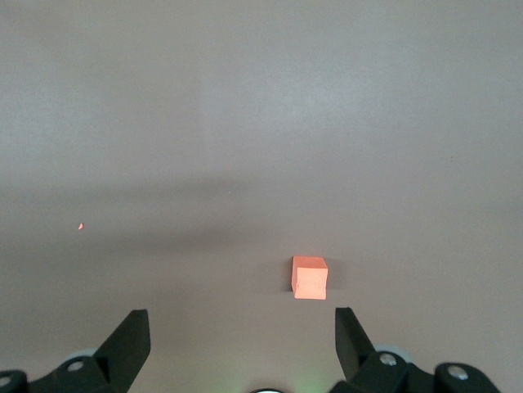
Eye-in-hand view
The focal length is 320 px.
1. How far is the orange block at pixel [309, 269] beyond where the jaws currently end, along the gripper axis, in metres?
About 0.407 m.
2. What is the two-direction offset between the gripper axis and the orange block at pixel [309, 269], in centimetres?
It's 9.9 cm to the right and 12.1 cm down in the gripper's frame.
